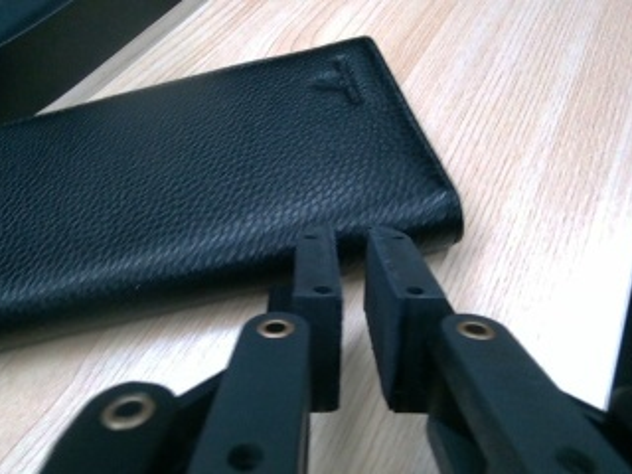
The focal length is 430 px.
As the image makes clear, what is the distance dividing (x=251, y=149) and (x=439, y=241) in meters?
0.063

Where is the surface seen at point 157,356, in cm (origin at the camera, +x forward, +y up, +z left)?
(12.3, -3.5, 4.6)

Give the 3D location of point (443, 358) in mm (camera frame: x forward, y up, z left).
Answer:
(69, -20, -20)

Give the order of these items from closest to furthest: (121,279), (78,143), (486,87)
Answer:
(121,279)
(78,143)
(486,87)

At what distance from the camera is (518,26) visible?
192 mm

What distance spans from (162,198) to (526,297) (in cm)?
10.8

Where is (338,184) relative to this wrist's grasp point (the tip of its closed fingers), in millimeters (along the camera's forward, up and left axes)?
(4, 22, 1)

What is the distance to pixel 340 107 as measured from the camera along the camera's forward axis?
145 mm

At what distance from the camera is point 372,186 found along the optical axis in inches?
4.52

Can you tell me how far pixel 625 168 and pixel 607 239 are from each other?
0.032 metres

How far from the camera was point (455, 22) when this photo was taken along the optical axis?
0.648 feet

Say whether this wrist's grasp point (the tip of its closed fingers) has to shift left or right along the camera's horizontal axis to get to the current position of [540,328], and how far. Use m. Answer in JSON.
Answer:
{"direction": "right", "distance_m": 0.054}

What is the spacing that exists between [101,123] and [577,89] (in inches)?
7.13

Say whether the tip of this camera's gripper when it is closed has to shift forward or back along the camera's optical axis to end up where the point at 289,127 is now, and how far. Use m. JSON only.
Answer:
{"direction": "forward", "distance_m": 0.027}

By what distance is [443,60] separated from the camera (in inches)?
7.24

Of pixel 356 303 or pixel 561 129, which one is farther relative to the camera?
pixel 561 129

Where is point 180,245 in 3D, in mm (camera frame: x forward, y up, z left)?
(107, -2, 34)

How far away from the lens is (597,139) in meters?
0.153

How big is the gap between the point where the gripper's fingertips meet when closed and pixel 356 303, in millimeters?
11

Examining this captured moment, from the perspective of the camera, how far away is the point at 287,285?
0.368 ft

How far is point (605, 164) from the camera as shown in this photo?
0.146m

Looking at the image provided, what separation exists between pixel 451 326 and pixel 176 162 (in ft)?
0.321

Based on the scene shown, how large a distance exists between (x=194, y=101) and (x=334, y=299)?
115 mm

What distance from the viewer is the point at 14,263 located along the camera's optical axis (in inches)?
4.26

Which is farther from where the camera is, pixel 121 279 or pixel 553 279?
pixel 553 279

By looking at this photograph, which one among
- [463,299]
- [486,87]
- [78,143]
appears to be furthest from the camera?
[486,87]

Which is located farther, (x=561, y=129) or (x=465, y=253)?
(x=561, y=129)
